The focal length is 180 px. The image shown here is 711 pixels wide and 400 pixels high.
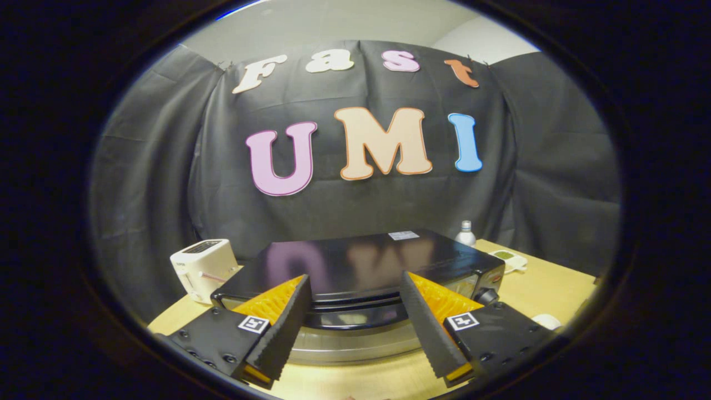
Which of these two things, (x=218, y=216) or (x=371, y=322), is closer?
(x=371, y=322)

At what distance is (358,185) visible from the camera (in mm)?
651

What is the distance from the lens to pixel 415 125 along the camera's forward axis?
25.12 inches

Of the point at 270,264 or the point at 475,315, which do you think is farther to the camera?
the point at 270,264

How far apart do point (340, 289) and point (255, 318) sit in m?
0.104

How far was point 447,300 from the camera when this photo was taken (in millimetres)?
92

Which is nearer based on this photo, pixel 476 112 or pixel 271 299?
pixel 271 299

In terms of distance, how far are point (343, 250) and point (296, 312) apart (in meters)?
0.179

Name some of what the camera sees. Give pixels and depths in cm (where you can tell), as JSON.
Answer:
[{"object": "knob", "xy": [487, 295], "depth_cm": 15.0}, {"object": "white toaster", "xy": [203, 268]}, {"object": "white dish", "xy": [508, 259], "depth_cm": 40.3}, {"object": "oven", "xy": [361, 272], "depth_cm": 19.6}, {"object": "small bottle", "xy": [465, 233], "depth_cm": 41.8}, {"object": "table", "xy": [550, 283]}]

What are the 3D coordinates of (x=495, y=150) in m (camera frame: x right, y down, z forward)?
(0.678, -0.321, 0.664)

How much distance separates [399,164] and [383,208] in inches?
7.80

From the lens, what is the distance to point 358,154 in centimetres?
63.6

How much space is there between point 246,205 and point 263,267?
545 millimetres

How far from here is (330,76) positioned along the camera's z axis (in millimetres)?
598

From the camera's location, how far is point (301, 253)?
0.879ft

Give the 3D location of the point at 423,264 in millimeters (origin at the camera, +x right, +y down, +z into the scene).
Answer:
(78, 79, 199)

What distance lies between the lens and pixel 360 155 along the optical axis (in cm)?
63.7

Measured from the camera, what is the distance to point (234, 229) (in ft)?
2.101
